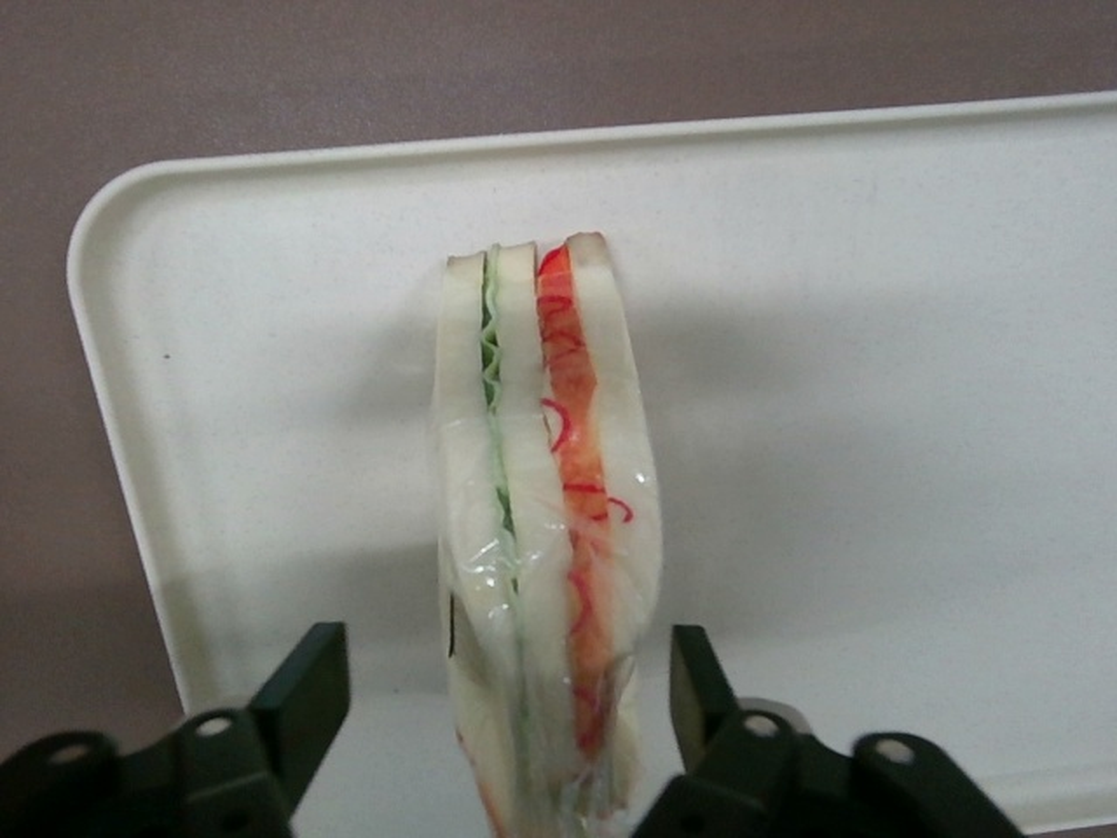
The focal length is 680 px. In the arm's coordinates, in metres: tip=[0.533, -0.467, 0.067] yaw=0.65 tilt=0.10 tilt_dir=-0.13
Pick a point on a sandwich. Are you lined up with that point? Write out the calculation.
Sandwich: at (550, 524)
Where the gripper would land: (512, 644)
Error right in the picture: about 0.010 m
Error up in the picture: about 0.034 m
Picture right, in the arm's axes = (cos(yaw), sin(yaw)) = (cos(0.65), sin(0.65)) = (0.796, 0.605)
Picture up, in the arm's axes = (-sin(yaw), cos(yaw)) = (-0.605, 0.796)
Move = error right * picture right + error up * picture up = 0.010 * (0.796, 0.605) + 0.034 * (-0.605, 0.796) = (-0.013, 0.033) m
Target = tip + move = (0.533, -0.467) + (-0.013, 0.033) = (0.520, -0.434) m
Distance to move = sqrt((-0.013)^2 + 0.033^2) = 0.035 m
Lined up (within 0.02 m)? 0.035 >= 0.02, so no
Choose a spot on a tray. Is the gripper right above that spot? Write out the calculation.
Tray: at (873, 315)
Where the gripper would land: (512, 644)
Error right in the picture: about 0.118 m
Error up in the picture: about 0.072 m
Picture right, in the arm's axes = (cos(yaw), sin(yaw)) = (cos(0.65), sin(0.65)) = (0.796, 0.605)
Picture up, in the arm's axes = (-sin(yaw), cos(yaw)) = (-0.605, 0.796)
Move = error right * picture right + error up * picture up = 0.118 * (0.796, 0.605) + 0.072 * (-0.605, 0.796) = (0.050, 0.129) m
Target = tip + move = (0.533, -0.467) + (0.050, 0.129) = (0.583, -0.338) m
Distance to move = sqrt(0.050^2 + 0.129^2) = 0.138 m
Lined up (within 0.02 m)? 0.138 >= 0.02, so no
